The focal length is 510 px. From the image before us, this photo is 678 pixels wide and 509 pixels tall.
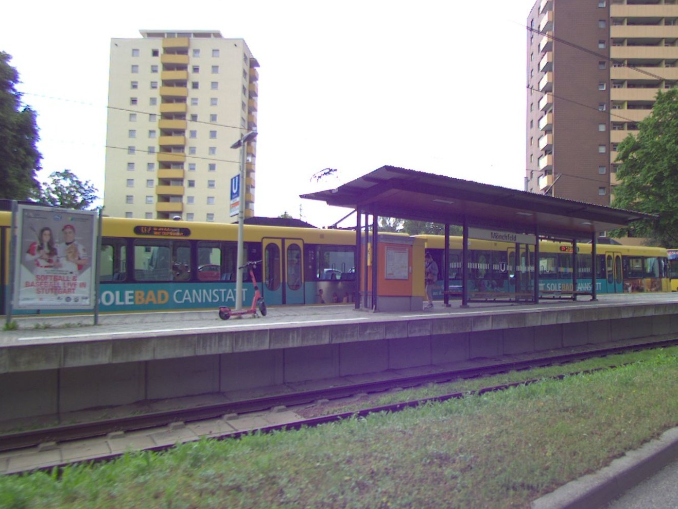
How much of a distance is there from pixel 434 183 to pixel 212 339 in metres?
7.26

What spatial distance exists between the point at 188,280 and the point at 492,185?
8.69 metres

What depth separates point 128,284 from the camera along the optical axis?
1387cm

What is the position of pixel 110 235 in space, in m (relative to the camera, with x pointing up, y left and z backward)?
(0.47, 5.96, -13.67)

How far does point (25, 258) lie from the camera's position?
9717 mm

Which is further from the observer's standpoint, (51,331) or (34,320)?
(34,320)

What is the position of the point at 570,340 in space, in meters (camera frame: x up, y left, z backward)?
(-2.30, -6.43, -13.88)

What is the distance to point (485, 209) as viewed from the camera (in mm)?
14933

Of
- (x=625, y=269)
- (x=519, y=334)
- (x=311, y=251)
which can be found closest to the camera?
(x=519, y=334)

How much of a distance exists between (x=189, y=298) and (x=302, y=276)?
358 cm

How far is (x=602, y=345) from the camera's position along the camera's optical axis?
13.8 metres

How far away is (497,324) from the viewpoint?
11.5m

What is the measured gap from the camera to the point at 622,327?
15.2m

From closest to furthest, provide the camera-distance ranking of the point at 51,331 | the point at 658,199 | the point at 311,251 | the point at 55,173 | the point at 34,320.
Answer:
the point at 51,331, the point at 34,320, the point at 311,251, the point at 658,199, the point at 55,173

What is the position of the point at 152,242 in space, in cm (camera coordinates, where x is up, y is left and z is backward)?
(36, 592, -1656)

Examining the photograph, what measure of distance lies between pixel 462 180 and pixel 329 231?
5.71 m

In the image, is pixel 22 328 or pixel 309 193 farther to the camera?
pixel 309 193

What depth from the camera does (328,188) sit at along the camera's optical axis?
45.0 feet

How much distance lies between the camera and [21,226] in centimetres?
968

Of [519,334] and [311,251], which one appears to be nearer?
[519,334]

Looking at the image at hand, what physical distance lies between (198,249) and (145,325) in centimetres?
573

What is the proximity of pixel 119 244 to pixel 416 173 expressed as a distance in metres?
9.71

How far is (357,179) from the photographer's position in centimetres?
1275
